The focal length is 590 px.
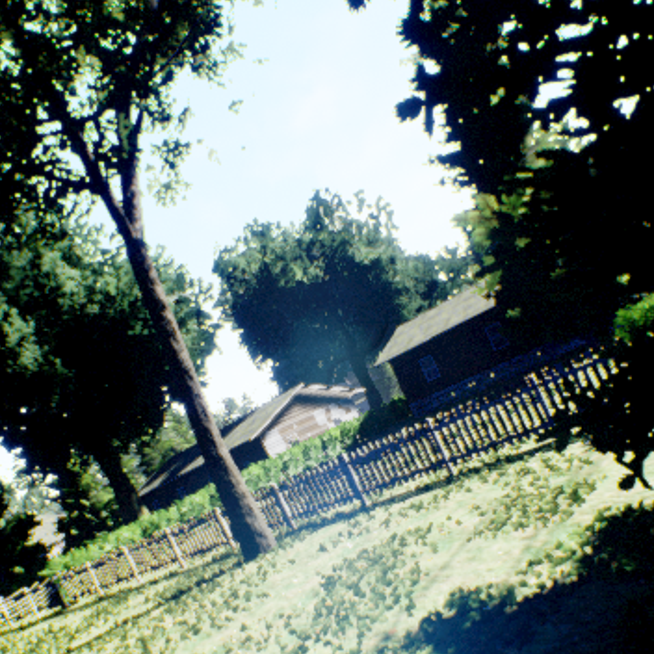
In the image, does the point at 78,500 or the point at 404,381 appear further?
the point at 78,500

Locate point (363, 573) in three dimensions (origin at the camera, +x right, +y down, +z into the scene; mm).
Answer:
(523, 3578, 8145)

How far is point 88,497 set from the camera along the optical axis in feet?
188

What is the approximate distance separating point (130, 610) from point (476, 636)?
41.8 feet

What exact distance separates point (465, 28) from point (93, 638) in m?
14.3

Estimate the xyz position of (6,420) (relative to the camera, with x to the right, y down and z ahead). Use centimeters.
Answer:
(-2197, 658, 4032)

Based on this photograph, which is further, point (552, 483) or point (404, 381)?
point (404, 381)

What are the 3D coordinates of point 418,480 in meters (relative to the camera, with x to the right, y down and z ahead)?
(2.30, 3.87, 14.42)

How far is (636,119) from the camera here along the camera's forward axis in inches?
165

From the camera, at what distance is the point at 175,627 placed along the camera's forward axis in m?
10.0

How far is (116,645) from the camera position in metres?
11.0

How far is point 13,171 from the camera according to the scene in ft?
47.1

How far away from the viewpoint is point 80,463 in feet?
170

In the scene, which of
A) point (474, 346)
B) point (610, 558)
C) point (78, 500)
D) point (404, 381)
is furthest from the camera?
point (78, 500)

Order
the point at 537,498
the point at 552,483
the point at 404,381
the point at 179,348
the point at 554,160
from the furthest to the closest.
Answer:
the point at 404,381, the point at 179,348, the point at 552,483, the point at 537,498, the point at 554,160

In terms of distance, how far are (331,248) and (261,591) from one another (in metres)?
48.8

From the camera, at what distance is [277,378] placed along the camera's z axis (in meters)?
65.1

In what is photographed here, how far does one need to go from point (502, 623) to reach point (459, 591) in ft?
3.49

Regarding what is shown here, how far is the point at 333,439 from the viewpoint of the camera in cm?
3926

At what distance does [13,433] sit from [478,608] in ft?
137

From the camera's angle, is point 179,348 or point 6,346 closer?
point 179,348

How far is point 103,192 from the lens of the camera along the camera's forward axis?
1513 cm

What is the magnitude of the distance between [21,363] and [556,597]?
3553cm
